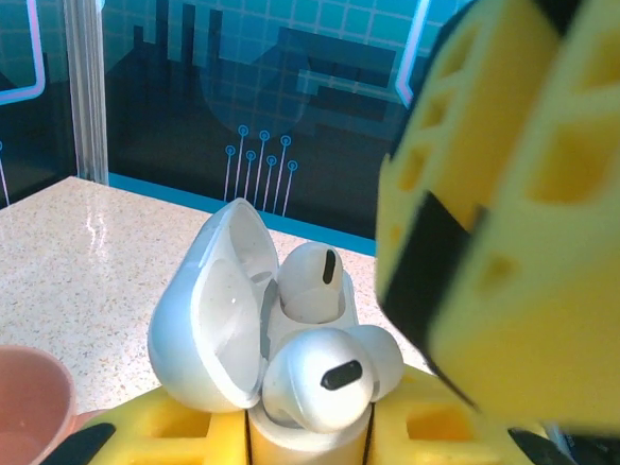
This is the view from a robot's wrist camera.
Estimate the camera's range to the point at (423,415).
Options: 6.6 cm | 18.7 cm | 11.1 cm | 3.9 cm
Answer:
6.6 cm
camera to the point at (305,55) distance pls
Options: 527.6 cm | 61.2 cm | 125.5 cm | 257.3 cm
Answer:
61.2 cm
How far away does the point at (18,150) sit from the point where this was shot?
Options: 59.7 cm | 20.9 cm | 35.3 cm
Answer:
59.7 cm
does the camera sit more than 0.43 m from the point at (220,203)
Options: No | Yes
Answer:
Yes
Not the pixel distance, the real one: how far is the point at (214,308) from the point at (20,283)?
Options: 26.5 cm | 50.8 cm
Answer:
50.8 cm
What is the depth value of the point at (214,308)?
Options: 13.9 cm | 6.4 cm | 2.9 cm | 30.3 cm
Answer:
6.4 cm
